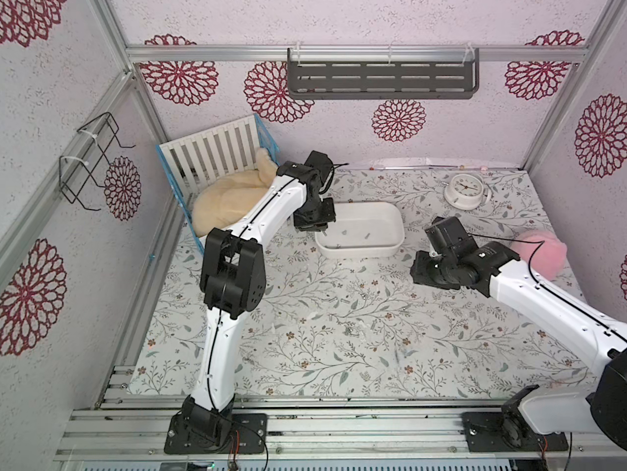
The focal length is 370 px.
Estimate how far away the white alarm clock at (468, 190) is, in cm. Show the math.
Physical size ~ 14.6 cm
Opposite edges: (444, 190), (492, 190)
Size in pixels = 492 - 444 = 48 px
Depth = focal length * physical size / size in pixels = 370 * 14.6 / 48 = 112.5 cm
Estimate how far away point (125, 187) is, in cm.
98.4
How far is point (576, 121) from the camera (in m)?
1.035
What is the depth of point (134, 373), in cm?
84.2
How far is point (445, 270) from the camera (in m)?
0.686
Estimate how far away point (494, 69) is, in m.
1.013
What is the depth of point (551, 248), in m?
0.918
